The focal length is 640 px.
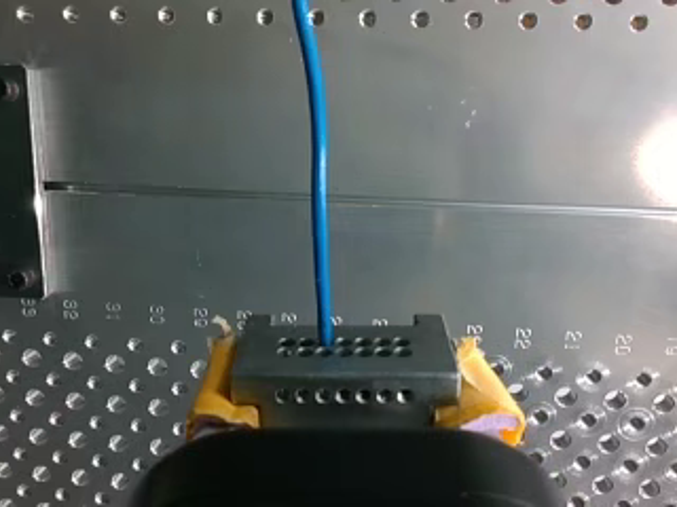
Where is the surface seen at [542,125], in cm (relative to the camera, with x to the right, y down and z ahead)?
(7.9, -5.0, 25.0)

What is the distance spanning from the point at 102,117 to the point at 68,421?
143mm

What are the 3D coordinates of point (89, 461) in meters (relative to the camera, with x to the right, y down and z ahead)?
(-0.119, 0.100, 0.302)

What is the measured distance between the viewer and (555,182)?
0.254 m

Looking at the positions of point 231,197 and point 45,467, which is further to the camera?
point 45,467

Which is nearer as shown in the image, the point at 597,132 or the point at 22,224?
the point at 597,132

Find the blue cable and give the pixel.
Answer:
(314, 172)

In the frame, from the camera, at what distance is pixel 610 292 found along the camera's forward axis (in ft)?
0.854

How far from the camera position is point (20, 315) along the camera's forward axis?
291mm

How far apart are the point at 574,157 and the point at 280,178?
117 millimetres

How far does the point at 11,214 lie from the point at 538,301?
22.7 centimetres

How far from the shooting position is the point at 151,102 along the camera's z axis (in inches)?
10.39

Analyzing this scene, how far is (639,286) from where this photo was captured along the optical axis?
0.848 feet

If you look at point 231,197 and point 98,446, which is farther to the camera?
point 98,446

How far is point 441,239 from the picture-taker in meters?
0.263

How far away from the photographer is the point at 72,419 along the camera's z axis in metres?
0.298

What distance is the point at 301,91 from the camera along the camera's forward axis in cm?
25.7

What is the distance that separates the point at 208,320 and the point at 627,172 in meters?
0.183
